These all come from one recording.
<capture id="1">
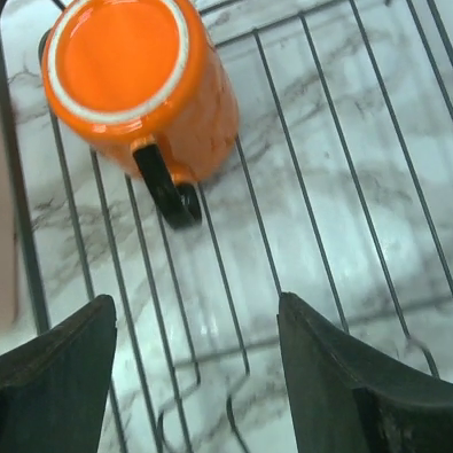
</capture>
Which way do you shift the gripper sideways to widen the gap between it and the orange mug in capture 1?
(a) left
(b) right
b
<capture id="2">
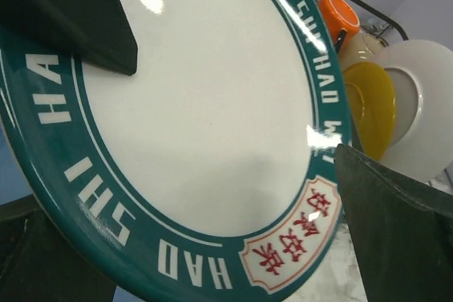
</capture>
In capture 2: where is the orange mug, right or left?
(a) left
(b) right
b
